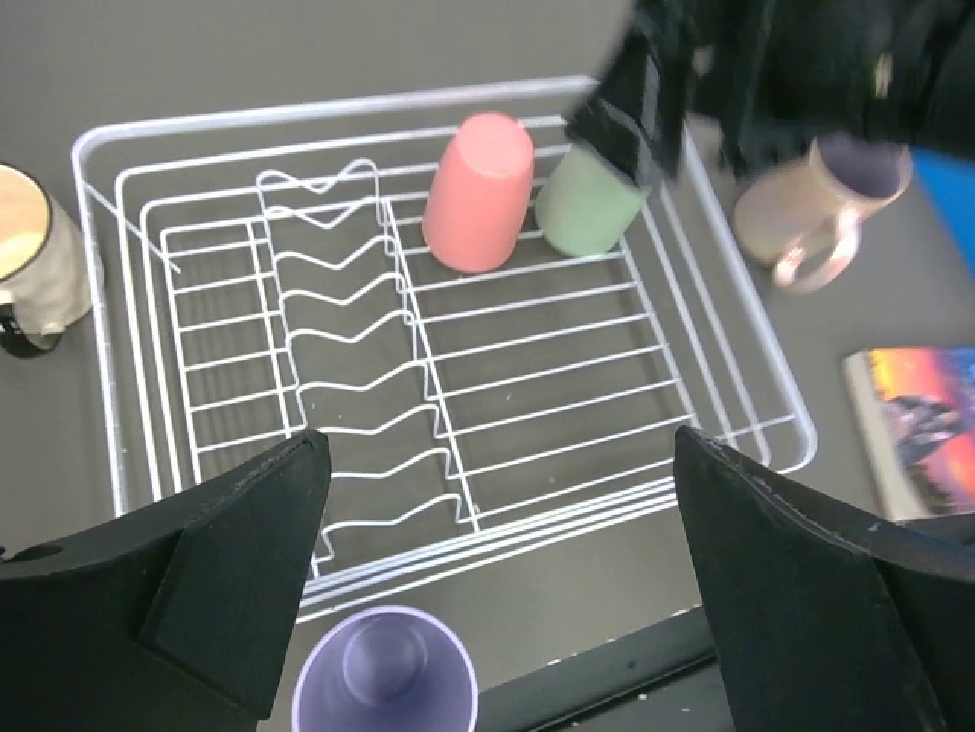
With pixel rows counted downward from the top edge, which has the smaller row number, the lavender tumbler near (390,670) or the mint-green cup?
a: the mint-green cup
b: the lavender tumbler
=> a
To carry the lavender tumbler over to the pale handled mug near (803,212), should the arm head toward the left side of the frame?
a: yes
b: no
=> b
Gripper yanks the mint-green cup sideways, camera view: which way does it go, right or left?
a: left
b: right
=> a
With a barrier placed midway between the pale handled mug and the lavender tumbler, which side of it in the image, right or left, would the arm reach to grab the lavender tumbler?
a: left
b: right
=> a
